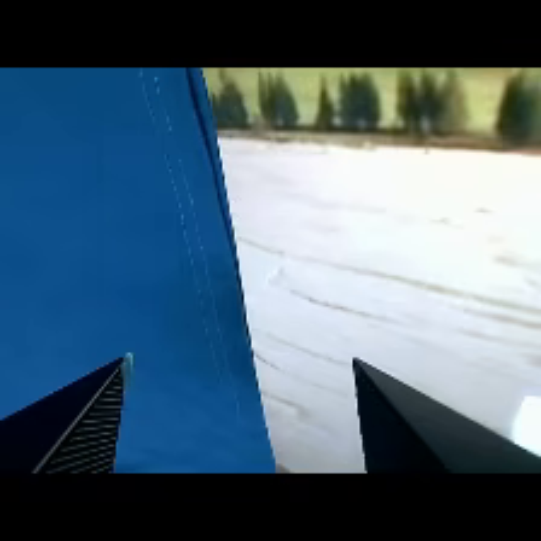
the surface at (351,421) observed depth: 26.8 centimetres
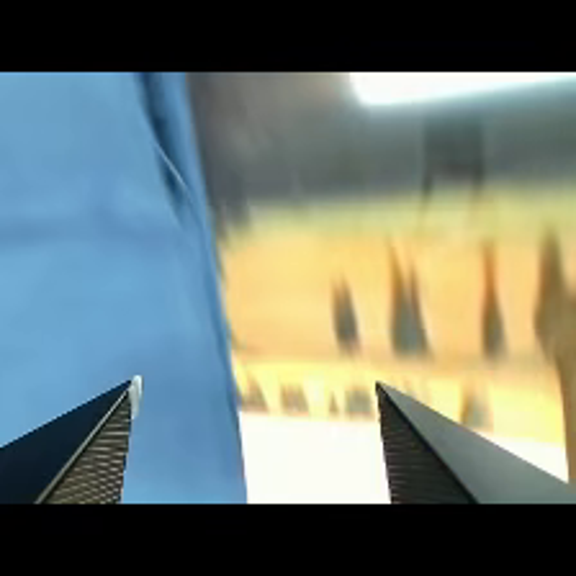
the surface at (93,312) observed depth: 29.3 centimetres
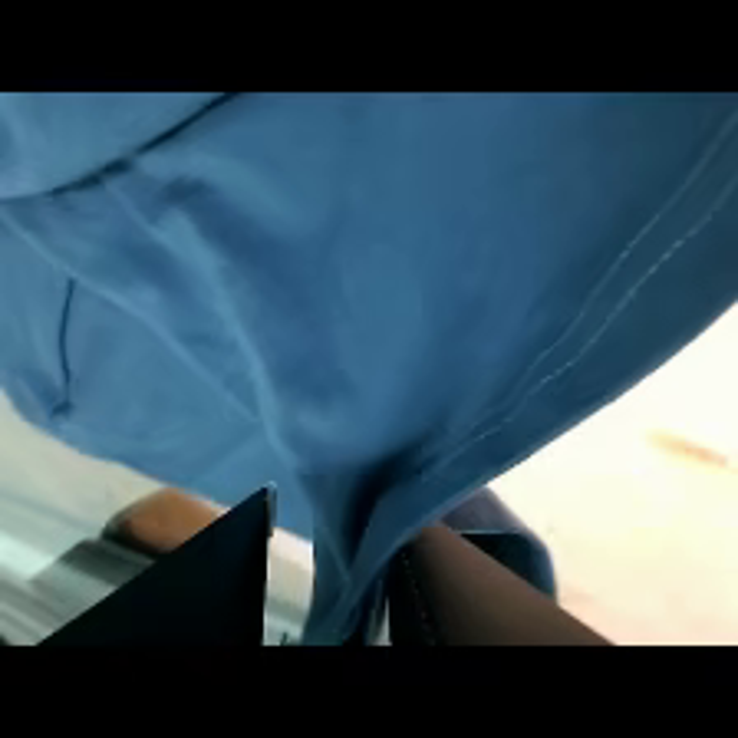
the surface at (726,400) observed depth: 16.1 centimetres
